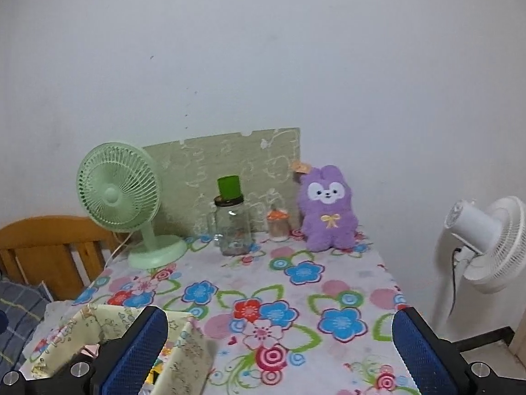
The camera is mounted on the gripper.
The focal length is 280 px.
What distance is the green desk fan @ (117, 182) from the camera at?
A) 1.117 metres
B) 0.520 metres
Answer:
B
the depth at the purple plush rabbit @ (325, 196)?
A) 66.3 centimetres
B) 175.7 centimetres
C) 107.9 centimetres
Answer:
A
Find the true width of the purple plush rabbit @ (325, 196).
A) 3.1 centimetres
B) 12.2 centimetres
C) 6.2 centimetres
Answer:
B
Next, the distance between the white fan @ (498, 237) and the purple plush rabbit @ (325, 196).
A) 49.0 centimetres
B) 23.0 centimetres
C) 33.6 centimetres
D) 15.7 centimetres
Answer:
A
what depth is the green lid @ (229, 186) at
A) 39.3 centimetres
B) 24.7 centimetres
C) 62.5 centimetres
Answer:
C
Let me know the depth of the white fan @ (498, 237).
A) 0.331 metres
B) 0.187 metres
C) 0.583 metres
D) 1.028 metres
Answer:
C
